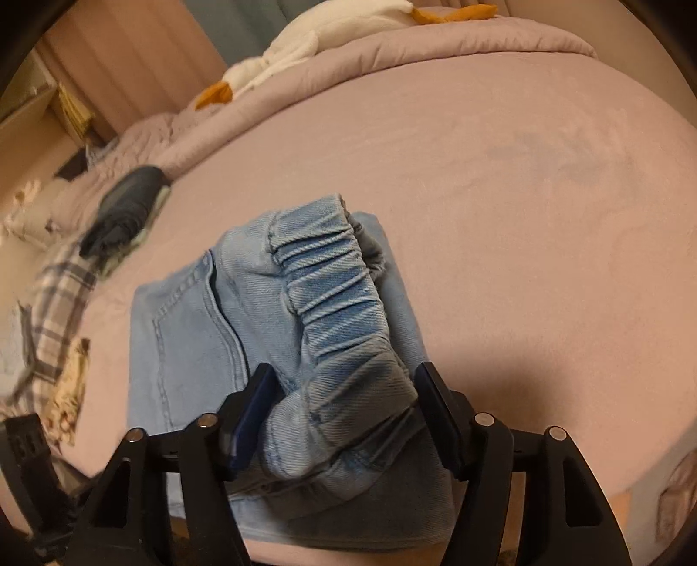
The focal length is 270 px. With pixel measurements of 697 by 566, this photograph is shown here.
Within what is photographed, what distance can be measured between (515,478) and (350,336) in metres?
0.093

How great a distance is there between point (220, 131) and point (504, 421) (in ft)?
2.163

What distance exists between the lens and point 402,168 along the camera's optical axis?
20.1cm

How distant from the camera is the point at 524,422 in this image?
8.8 centimetres

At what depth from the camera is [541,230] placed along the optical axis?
0.127 metres

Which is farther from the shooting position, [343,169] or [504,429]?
[343,169]

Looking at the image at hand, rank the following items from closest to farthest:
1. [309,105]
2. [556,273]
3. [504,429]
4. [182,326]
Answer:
[504,429] < [556,273] < [182,326] < [309,105]

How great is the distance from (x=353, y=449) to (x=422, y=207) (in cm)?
15.1

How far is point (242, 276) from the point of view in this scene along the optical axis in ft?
0.377

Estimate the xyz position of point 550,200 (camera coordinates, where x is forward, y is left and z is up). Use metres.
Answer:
(0.132, -0.134, 0.065)

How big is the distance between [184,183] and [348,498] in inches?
24.70

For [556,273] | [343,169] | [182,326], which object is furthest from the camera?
[343,169]

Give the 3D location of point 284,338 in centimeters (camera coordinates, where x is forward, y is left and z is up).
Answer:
(10.8, 2.6, -1.6)

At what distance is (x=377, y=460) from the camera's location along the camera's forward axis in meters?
0.093

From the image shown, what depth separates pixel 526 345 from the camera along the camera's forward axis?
0.342 ft

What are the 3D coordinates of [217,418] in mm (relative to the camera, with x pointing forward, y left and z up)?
(72, 42, -38)

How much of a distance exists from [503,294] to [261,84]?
65.5 centimetres

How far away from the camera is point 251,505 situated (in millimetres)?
99

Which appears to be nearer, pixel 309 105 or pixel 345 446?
pixel 345 446

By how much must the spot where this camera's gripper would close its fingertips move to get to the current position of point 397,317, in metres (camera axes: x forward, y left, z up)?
(0.002, -0.023, 0.027)

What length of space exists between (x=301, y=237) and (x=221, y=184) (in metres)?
0.340

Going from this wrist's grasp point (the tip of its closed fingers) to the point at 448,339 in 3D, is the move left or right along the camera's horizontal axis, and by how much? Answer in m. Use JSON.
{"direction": "right", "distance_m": 0.047}

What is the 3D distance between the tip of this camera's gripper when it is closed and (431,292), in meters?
0.059

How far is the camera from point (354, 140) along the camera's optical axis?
25.8cm

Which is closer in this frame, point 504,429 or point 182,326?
point 504,429

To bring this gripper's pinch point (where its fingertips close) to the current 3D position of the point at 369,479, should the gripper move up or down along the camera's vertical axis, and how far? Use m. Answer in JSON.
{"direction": "down", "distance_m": 0.037}

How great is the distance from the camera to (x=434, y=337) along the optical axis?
125mm
